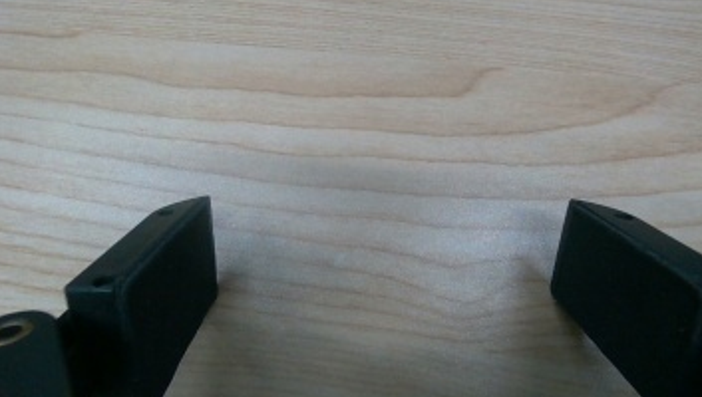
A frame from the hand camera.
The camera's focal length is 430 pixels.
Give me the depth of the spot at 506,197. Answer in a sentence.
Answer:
Looking through the camera, the spot at 506,197 is about 4.5 in away.
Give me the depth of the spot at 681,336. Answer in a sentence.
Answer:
Looking through the camera, the spot at 681,336 is about 2.4 in away.
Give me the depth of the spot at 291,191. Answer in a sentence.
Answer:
Looking through the camera, the spot at 291,191 is about 4.5 in away.
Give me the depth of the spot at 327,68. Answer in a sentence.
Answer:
Looking through the camera, the spot at 327,68 is about 5.3 in away.
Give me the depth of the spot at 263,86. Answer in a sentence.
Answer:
Looking through the camera, the spot at 263,86 is about 5.1 in away.
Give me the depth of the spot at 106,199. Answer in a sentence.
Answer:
Looking through the camera, the spot at 106,199 is about 4.5 in away.
